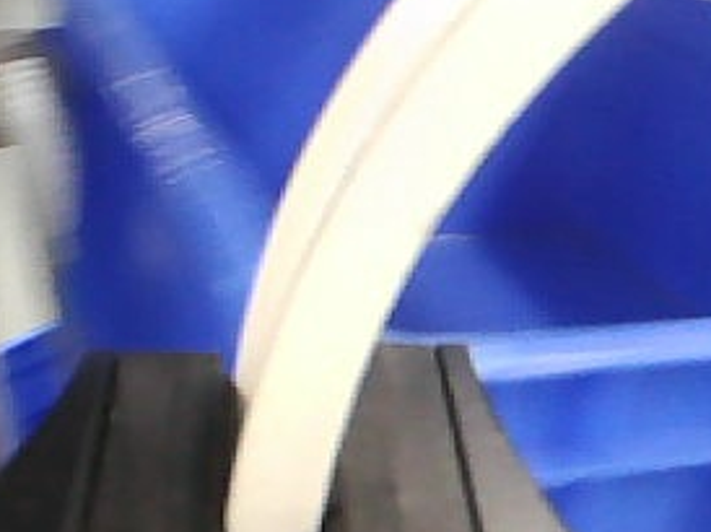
Point (509, 208) — depth?
Answer:
0.736 meters
Point (92, 429) — depth?
Answer:
0.098 meters
Point (673, 494) — depth?
Answer:
0.295 meters
Point (380, 349) — depth?
Answer:
0.109 meters
Point (502, 528) — depth?
Answer:
0.090 meters
Point (564, 234) — depth?
Answer:
0.735 meters
I need to know if point (250, 260) is closer than 0.7 meters to the camera.
Answer:
yes
Let me check the distance from point (673, 494) to point (509, 208).
Answer:
0.448 meters
